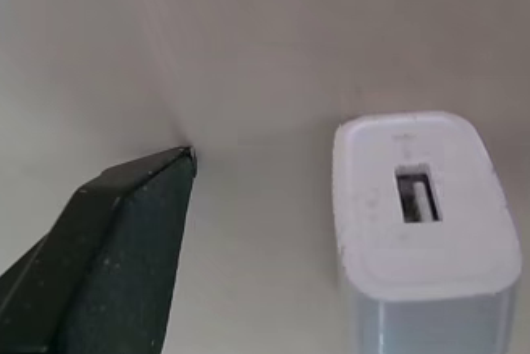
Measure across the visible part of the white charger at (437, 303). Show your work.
Real size ≈ 2.0 cm
Opposite edges: (350, 313), (512, 295)
Apparent size = √((512 - 350)² + (313 - 295)²) = 163 px
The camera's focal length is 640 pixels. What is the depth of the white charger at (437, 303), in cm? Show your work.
Distance from the camera = focal length × real size / apparent size = 640 × 2.0 / 163 = 7.9 cm
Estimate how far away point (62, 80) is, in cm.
9.6
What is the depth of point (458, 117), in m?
0.098
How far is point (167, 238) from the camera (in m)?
0.088
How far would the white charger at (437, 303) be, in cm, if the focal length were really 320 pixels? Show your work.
Distance from the camera = focal length × real size / apparent size = 320 × 2.0 / 163 = 3.9 cm
